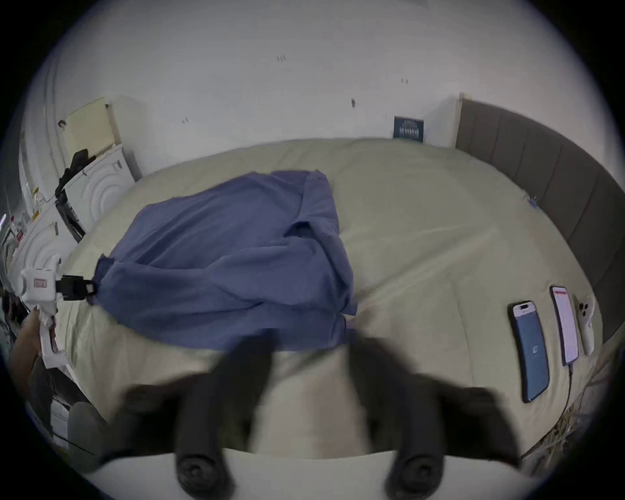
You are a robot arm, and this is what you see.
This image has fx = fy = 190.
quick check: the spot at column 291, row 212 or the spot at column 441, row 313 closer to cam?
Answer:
The spot at column 441, row 313
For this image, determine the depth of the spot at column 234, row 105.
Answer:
736 millimeters
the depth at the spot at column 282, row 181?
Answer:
366 millimeters
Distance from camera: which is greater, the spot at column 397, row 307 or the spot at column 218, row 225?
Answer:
The spot at column 218, row 225
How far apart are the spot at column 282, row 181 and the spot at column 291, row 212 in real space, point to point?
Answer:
100 millimeters
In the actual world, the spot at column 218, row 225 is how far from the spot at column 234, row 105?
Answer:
885 millimeters
